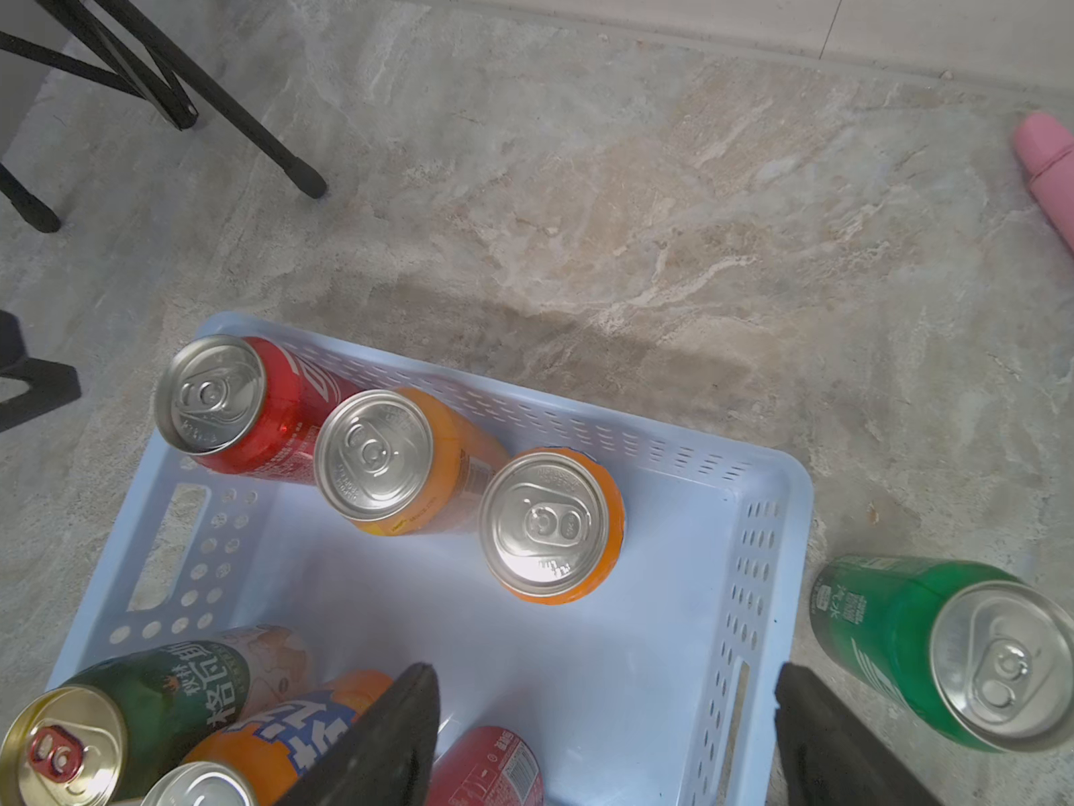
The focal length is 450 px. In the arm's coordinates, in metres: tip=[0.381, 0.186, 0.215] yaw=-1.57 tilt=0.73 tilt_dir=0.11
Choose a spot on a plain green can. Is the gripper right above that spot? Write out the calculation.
Plain green can: pixel (958, 648)
Spot straight below the gripper: (638, 601)
Offset right in the image ≈ 0.122 m
Offset up in the image ≈ -0.005 m
Image right, in the arm's axes = (cos(yaw), sin(yaw)) = (cos(-1.57), sin(-1.57)) = (0.001, -1.000)
Image up, in the arm's axes = (-sin(yaw), cos(yaw)) = (1.000, 0.001)
Move = offset right · image right + offset up · image up = 0.122 · (0.001, -1.000) + (-0.005) · (1.000, 0.001) = (-0.005, -0.122) m
Target = tip + move = (0.381, 0.186) + (-0.005, -0.122) = (0.376, 0.064) m
Distance to move = √((-0.005)² + (-0.122)²) = 0.122 m
Lined up (within 0.02 m)? 0.122 ≥ 0.02, so no
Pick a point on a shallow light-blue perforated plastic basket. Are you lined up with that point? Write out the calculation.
Shallow light-blue perforated plastic basket: pixel (769, 480)
Spot straight below the gripper: (638, 601)
Offset right in the image ≈ 0.070 m
Offset up in the image ≈ 0.061 m
Image right, in the arm's axes = (cos(yaw), sin(yaw)) = (cos(-1.57), sin(-1.57)) = (0.001, -1.000)
Image up, in the arm's axes = (-sin(yaw), cos(yaw)) = (1.000, 0.001)
Move = offset right · image right + offset up · image up = 0.070 · (0.001, -1.000) + 0.061 · (1.000, 0.001) = (0.061, -0.070) m
Target = tip + move = (0.381, 0.186) + (0.061, -0.070) = (0.442, 0.116) m
Distance to move = √(0.061² + (-0.070)²) = 0.093 m
Lined up (within 0.02 m)? 0.093 ≥ 0.02, so no
